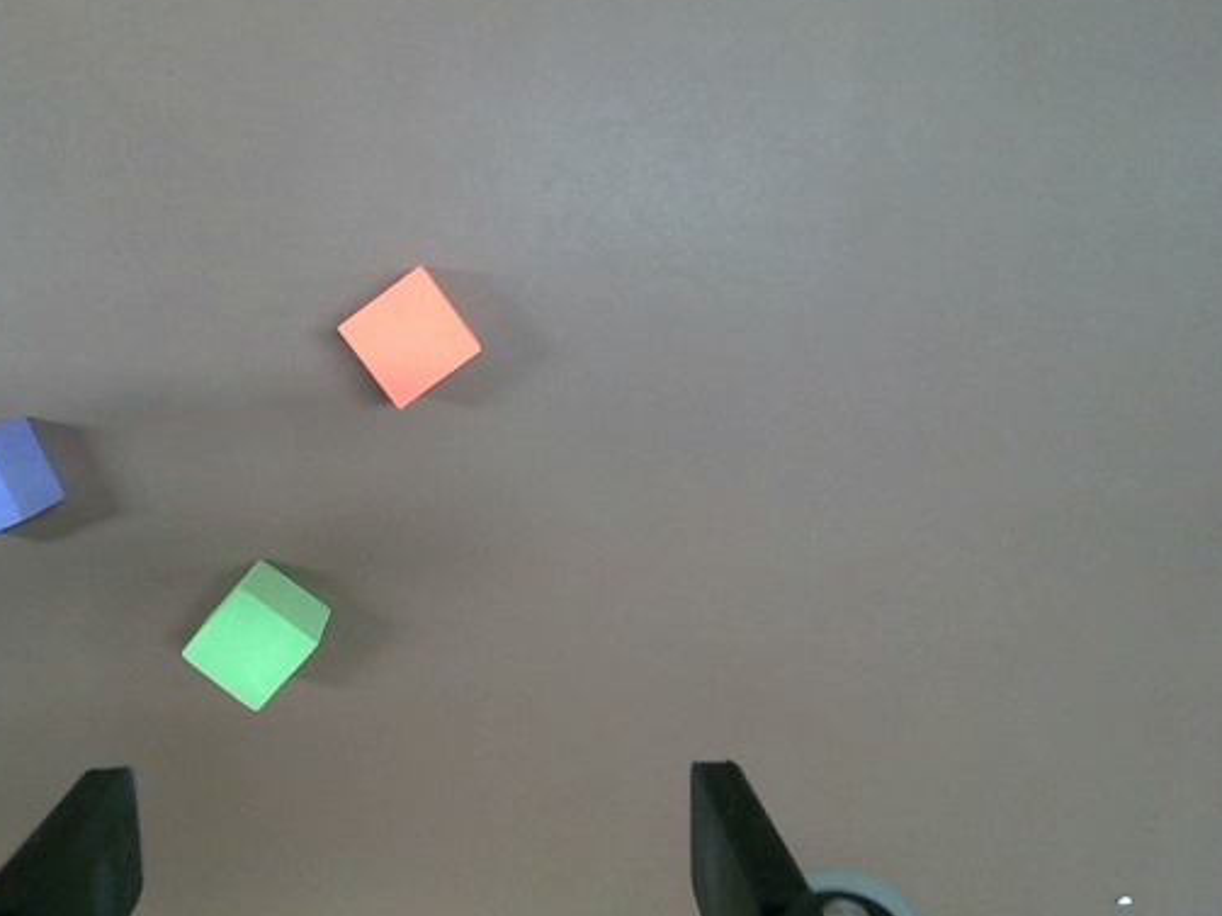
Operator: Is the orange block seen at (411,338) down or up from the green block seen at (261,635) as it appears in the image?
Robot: up
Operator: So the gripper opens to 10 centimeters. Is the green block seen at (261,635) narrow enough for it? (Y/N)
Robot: Y
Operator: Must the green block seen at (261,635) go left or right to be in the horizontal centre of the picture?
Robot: right
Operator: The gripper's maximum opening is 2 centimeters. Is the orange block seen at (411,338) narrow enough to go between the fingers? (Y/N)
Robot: N
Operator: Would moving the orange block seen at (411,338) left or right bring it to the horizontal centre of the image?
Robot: right
